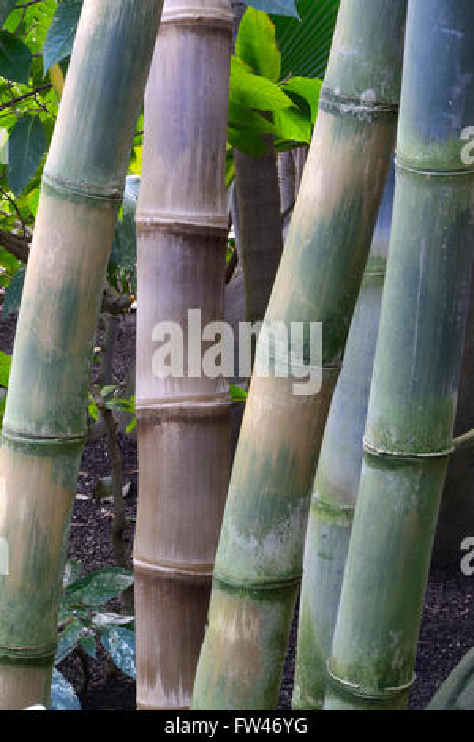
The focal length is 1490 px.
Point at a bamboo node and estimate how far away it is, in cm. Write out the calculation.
Pixel: (184, 406)
Edge pixels: (136, 408), (231, 403)
Span in the image = √((231 − 136)² + (408 − 403)²) = 95 px
True span ≈ 11.7 cm
Depth = focal length × true span ÷ span in the image = 1490 × 11.7 ÷ 95 = 183.5 cm
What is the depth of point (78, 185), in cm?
164.2
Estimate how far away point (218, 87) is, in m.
1.793
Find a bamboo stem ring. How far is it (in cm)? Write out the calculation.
Pixel: (364, 692)
Edge pixels: (329, 678), (405, 692)
Span in the image = √((405 − 329)² + (692 − 678)²) = 77 px
True span ≈ 8.9 cm
Depth = focal length × true span ÷ span in the image = 1490 × 8.9 ÷ 77 = 172.2 cm
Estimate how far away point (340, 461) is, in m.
2.020
